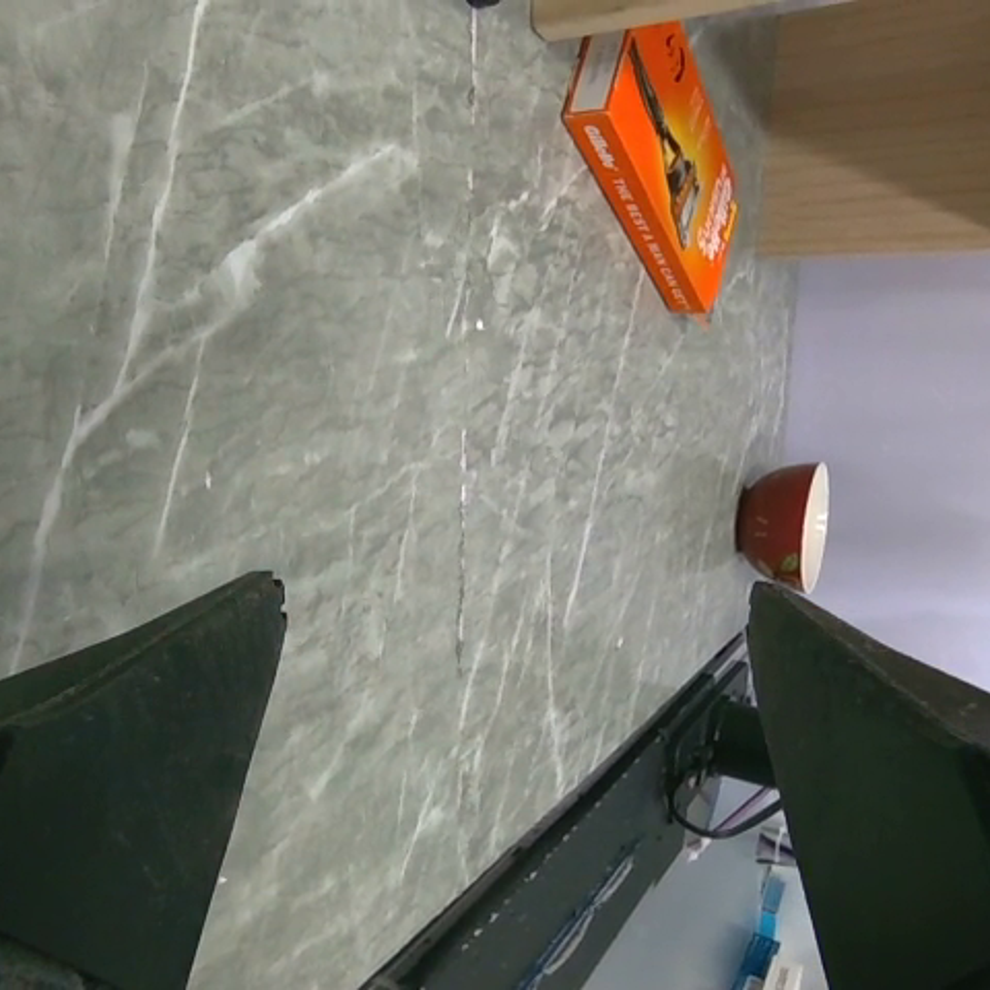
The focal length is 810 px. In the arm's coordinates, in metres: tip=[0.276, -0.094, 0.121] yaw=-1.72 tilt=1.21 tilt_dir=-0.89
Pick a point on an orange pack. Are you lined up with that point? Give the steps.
Orange pack: at (638, 114)
Going straight down, the gripper lands at: (133, 538)
Gap right in the picture ~ 0.252 m
Gap up in the picture ~ 0.174 m
Picture right, in the arm's axes = (cos(yaw), sin(yaw)) = (cos(-1.72), sin(-1.72)) = (-0.149, -0.989)
Picture up, in the arm's axes = (-sin(yaw), cos(yaw)) = (0.989, -0.149)
Move = gap right * picture right + gap up * picture up = 0.252 * (-0.149, -0.989) + 0.174 * (0.989, -0.149) = (0.135, -0.275) m
Target = tip + move = (0.276, -0.094) + (0.135, -0.275) = (0.411, -0.369) m
Distance to move = sqrt(0.135**2 + (-0.275)**2) = 0.306 m
Lined up (within 0.02 m)? 0.306 >= 0.02, so no
